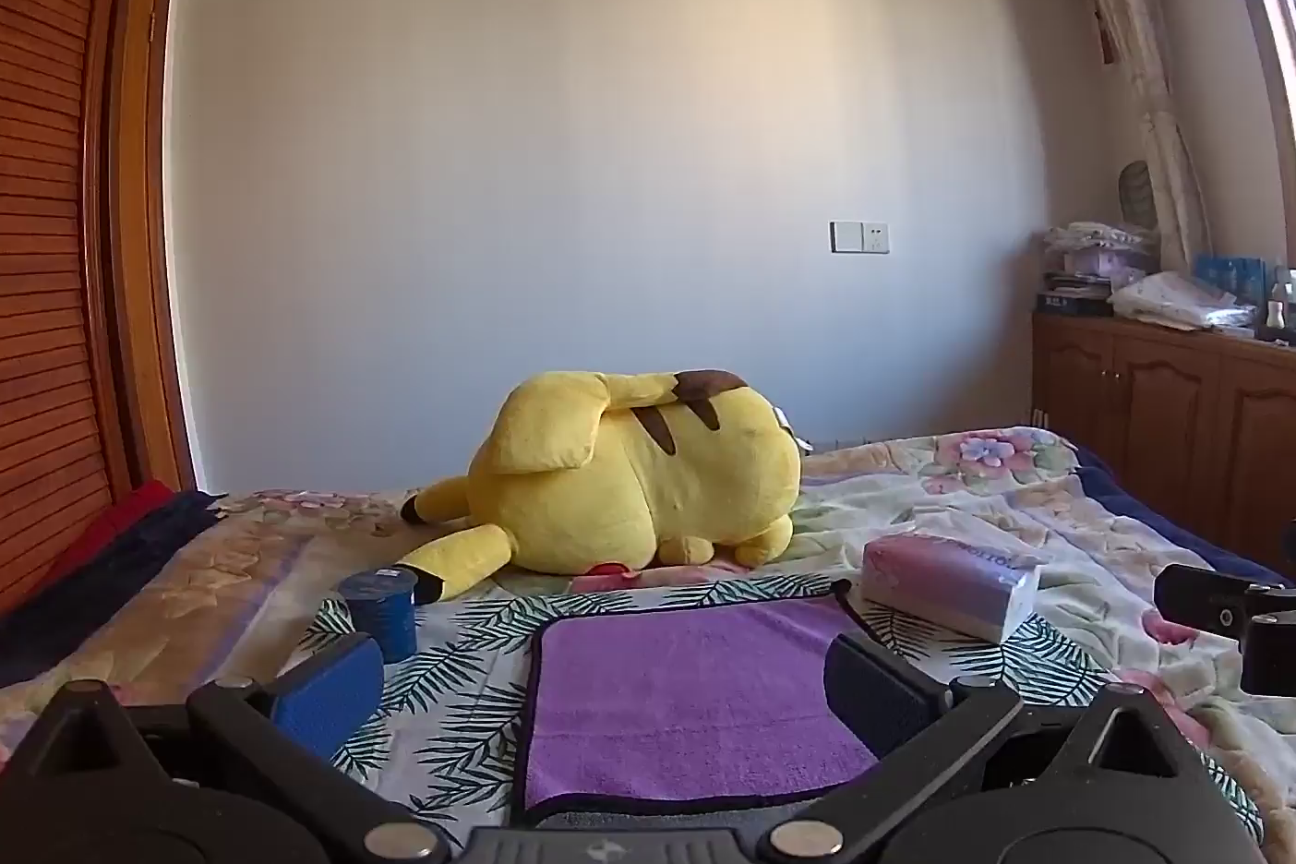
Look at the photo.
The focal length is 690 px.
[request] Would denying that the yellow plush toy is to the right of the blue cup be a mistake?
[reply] Yes
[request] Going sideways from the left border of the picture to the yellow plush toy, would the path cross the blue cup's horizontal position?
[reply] Yes
